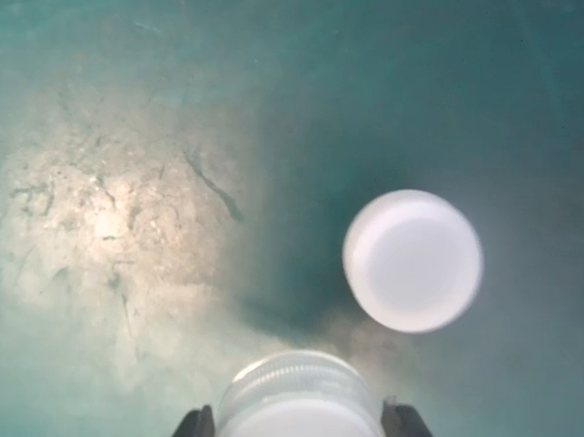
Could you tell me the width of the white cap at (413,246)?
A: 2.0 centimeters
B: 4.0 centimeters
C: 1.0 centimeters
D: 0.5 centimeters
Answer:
B
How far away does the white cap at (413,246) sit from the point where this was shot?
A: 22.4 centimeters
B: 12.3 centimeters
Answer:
B
